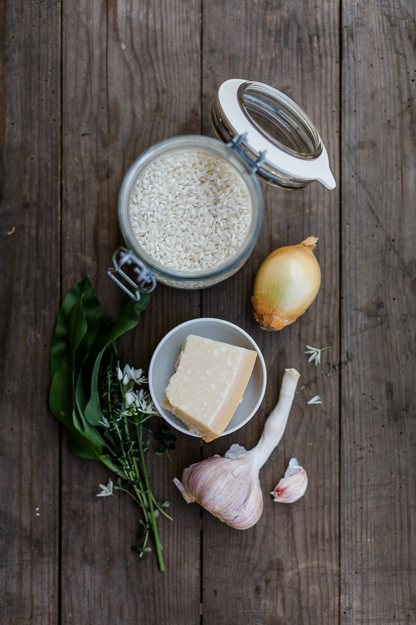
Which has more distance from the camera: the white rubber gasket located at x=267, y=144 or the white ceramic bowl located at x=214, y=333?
The white ceramic bowl is more distant.

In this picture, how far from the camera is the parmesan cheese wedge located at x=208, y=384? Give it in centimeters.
48.0cm.

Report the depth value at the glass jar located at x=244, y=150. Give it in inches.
Roughly 17.5in from the viewpoint.

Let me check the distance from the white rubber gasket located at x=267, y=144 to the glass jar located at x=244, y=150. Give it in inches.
It comes to 0.7in.

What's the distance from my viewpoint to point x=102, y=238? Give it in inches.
20.6in from the camera.

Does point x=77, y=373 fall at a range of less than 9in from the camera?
no

